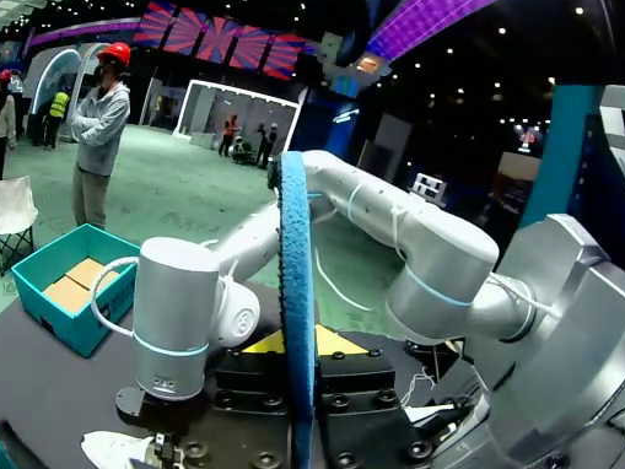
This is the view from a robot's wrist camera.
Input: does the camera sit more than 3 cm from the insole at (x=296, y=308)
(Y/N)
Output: Y
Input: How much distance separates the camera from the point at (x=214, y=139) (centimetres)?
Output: It's roughly 665.9 cm from the lens.
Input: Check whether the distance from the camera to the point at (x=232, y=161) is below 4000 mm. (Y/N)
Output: N
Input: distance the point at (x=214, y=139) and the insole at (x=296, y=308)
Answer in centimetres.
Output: 765.0 cm or so.
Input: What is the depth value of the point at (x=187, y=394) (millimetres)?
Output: Maybe 244 mm.
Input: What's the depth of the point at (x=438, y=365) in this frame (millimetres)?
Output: Approximately 1730 mm.
